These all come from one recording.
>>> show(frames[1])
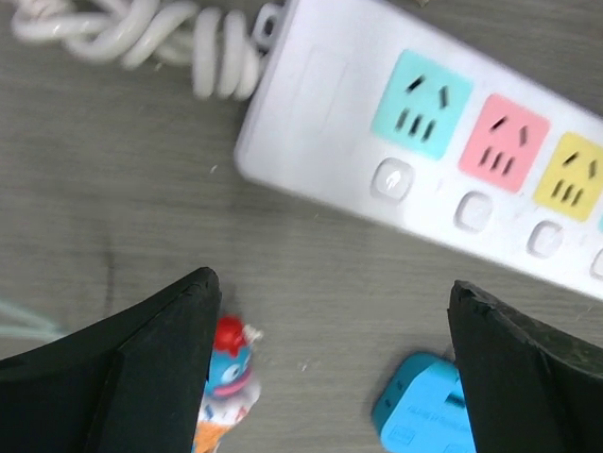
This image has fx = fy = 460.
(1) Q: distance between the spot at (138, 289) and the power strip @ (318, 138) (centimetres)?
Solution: 10.8
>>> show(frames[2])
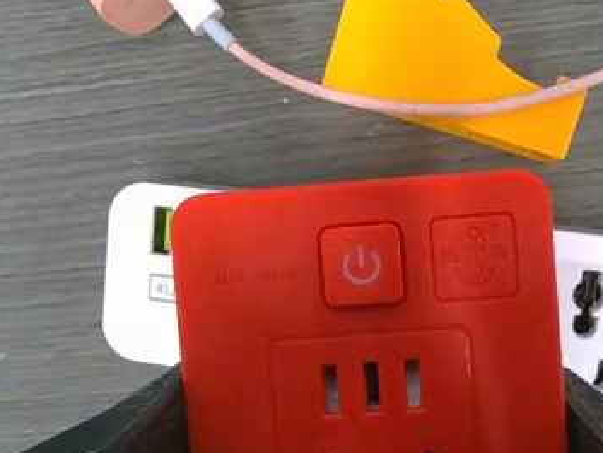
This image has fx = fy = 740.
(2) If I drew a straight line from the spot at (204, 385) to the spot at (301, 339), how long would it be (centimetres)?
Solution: 1.7
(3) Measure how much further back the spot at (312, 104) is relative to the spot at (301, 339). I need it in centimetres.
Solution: 11.0
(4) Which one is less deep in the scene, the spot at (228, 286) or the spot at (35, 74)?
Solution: spot at (228, 286)
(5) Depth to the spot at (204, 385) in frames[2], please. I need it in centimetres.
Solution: 11.5
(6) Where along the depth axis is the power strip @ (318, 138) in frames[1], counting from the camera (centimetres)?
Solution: 17.6
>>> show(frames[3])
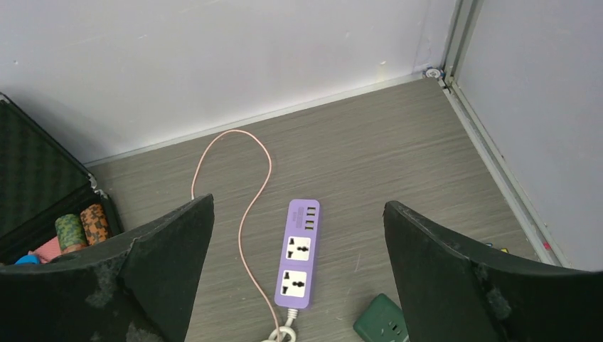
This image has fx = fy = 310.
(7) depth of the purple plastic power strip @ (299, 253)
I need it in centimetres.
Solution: 44.4
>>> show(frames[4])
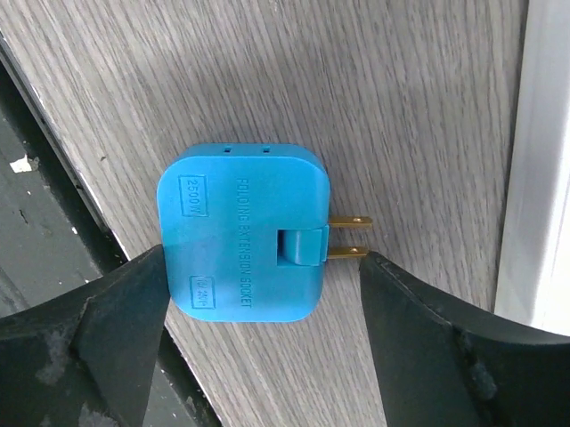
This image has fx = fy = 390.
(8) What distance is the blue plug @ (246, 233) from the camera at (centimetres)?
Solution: 12.1
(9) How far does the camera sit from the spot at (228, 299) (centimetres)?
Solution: 13.0
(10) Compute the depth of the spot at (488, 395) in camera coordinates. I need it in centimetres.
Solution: 6.1
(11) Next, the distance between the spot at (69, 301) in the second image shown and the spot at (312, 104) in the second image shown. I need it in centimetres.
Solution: 9.8
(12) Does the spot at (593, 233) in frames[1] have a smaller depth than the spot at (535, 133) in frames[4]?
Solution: Nope.
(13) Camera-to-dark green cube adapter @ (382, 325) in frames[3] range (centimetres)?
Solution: 35.7
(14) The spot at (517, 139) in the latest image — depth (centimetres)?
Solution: 12.7
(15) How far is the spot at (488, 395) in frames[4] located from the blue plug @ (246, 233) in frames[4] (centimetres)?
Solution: 7.8
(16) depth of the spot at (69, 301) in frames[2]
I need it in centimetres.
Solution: 24.2
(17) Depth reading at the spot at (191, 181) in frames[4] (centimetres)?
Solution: 11.5
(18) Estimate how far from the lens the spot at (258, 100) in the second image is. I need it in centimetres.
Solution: 22.6
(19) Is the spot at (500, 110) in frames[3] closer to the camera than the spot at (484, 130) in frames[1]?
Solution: Nope.
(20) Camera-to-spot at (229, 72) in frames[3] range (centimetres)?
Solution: 54.3
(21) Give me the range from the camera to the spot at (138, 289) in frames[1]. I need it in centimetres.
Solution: 21.4
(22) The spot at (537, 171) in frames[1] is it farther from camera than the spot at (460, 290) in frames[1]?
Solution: Yep.
